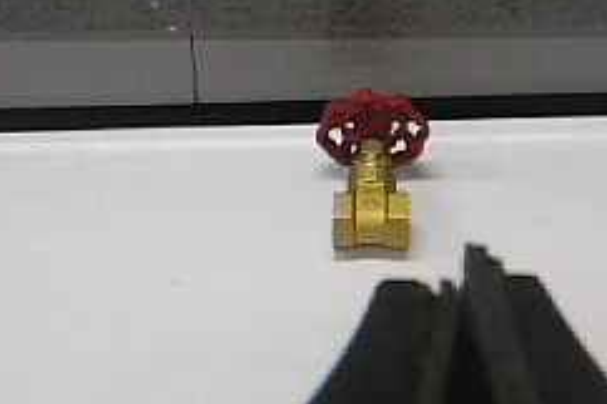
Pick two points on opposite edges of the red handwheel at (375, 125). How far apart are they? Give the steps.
Physical size ≈ 4.9 cm
Opposite edges: (319, 128), (427, 123)
Size in the image = √((427 − 319)² + (128 − 123)²) = 108 px
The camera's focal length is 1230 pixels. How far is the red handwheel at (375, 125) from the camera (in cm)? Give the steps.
Depth = focal length × physical size ÷ size in the image = 1230 × 4.9 ÷ 108 = 55.8 cm
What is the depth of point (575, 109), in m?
0.640
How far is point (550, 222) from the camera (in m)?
0.557
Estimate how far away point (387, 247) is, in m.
0.537
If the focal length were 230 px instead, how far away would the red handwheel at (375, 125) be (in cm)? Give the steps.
Depth = focal length × physical size ÷ size in the image = 230 × 4.9 ÷ 108 = 10.4 cm
